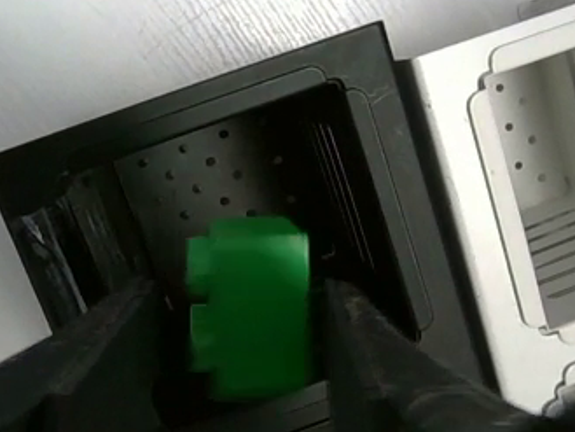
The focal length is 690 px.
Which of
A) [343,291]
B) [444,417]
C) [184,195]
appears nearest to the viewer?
[444,417]

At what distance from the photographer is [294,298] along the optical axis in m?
0.14

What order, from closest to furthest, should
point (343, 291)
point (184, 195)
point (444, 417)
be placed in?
point (444, 417), point (343, 291), point (184, 195)

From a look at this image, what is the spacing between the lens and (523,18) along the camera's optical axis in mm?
307

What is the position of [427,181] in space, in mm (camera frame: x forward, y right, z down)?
(186, 37, -9)

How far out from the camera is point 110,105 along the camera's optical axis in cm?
29.1

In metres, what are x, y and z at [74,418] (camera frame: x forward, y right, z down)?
(0.081, -0.025, 0.024)

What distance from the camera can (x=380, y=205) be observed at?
18.2 cm

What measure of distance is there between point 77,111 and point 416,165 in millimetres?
167

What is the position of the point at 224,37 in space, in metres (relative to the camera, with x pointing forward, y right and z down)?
(0.293, -0.027, -0.076)

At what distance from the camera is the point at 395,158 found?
0.590 feet

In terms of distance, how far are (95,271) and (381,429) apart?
0.408 ft

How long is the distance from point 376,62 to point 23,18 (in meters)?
0.17

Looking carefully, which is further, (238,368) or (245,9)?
(245,9)

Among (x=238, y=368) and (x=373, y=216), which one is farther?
(x=373, y=216)

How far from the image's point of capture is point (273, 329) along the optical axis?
0.453 ft

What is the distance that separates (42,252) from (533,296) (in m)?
0.13

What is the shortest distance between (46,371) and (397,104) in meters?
0.12

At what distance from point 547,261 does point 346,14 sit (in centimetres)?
13.5

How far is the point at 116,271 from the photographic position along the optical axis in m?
0.20

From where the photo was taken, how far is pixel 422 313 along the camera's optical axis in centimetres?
18.8

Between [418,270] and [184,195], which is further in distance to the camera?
[184,195]

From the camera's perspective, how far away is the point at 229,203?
0.921 ft
